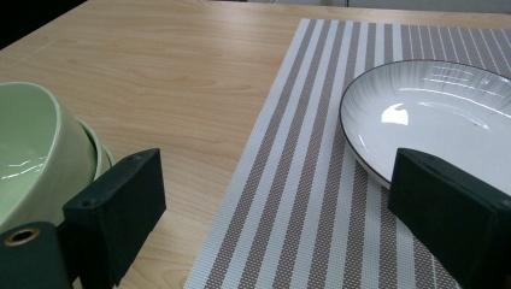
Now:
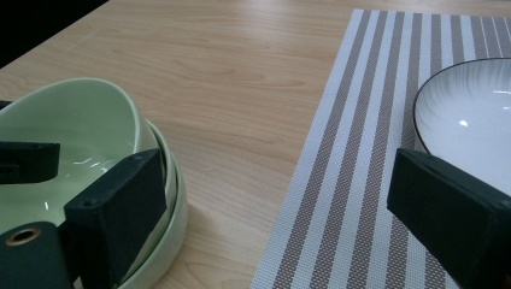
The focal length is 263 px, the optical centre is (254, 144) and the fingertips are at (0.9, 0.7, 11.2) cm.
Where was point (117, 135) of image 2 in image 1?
[45, 137]
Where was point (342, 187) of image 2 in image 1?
[279, 182]
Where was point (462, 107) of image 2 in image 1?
[386, 103]
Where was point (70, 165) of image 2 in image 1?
[6, 167]
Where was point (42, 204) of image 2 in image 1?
out of view
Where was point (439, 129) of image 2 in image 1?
[365, 123]
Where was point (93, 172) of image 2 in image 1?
[31, 174]
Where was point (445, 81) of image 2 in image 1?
[371, 80]
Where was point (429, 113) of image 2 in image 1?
[357, 109]
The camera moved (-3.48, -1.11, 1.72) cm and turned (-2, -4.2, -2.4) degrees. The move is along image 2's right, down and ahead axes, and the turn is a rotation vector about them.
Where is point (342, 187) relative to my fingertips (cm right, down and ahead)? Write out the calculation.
Match in image 1: (279, 182)
Lens distortion: small
With the camera's turn undone = (279, 182) rotated by (2, 4.2, 2.4) degrees = (297, 174)
Disparity in x = 297 - 342 = -45 px
Pixels from centre = 297 - 254 = 43 px
Depth = (focal length * move right - pixels from centre * move ahead) / disparity = (263 * (-3.48) - 43 * 1.72) / (-45) = (-915.24 - 73.96) / (-45) = -989.2 / (-45) = 22.0 cm
Right of the camera = (x - centre x) * depth / focal length = (342 - 254) * 22.0 / 263 = 7.4 cm
Down from the camera = (y - centre y) * depth / focal length = (187 - 144) * 22.0 / 263 = 3.6 cm
Offset = (right, down, depth) - fingertips = (7.4, 3.6, 22.0) - (0.9, 0.7, 11.2) = (6.5, 2.9, 10.8) cm
Between the fingers? no
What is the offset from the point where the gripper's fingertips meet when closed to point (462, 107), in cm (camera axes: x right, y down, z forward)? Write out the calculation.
Match in image 1: (386, 103)
Lens distortion: small
With the camera's turn undone = (386, 103) rotated by (2, 4.2, 2.4) degrees = (414, 98)
Disparity in x = 414 - 462 = -48 px
Pixels from centre = 414 - 254 = 160 px
Depth = (focal length * move right - pixels from centre * move ahead) / disparity = (263 * (-3.48) - 160 * 1.72) / (-48) = (-915.24 - 275.2) / (-48) = -1190.44 / (-48) = 24.8 cm
Right of the camera ~ 19.8 cm
Down from the camera ~ -3.5 cm
Offset = (right, down, depth) - fingertips = (19.8, -3.5, 24.8) - (0.9, 0.7, 11.2) = (18.9, -4.2, 13.6) cm
Between the fingers? no
